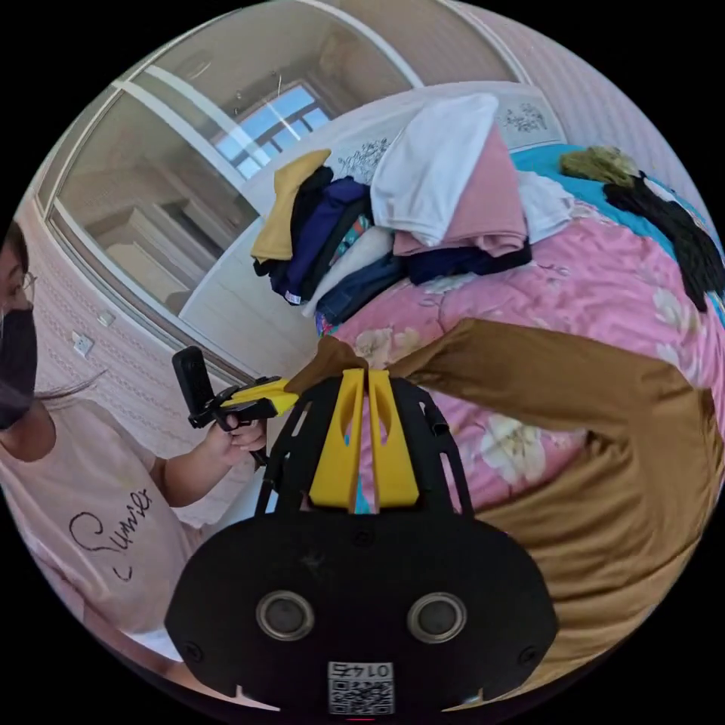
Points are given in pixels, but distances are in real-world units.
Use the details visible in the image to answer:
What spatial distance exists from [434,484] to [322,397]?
0.06 m

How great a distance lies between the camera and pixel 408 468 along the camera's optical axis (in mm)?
67

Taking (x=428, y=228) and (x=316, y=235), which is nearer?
(x=428, y=228)

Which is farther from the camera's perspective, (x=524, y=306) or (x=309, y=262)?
(x=309, y=262)

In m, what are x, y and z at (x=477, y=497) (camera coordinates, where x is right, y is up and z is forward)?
(0.141, -0.155, 0.208)

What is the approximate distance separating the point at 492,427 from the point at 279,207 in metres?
0.60

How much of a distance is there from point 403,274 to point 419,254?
0.397 ft

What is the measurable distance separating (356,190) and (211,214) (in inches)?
37.82

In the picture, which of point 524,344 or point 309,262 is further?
point 309,262

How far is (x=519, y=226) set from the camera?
0.22 meters

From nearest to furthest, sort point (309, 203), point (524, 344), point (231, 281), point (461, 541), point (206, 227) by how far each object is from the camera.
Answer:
point (461, 541) < point (524, 344) < point (309, 203) < point (206, 227) < point (231, 281)

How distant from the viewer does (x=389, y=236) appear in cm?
45.3

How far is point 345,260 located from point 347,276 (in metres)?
0.04

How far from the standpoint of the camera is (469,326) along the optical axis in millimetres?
317

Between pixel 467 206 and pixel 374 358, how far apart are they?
316 millimetres

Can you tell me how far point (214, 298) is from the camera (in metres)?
1.08

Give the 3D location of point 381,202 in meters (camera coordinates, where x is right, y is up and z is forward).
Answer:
(0.039, 0.344, 0.354)

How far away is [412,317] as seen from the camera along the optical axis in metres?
0.41

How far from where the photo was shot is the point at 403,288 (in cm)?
47.8

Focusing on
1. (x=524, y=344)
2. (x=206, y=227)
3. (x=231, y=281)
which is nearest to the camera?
(x=524, y=344)

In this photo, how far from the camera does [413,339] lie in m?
0.38

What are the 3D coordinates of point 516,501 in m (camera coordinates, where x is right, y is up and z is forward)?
(0.177, -0.151, 0.176)

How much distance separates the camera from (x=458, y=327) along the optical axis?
32.0 centimetres
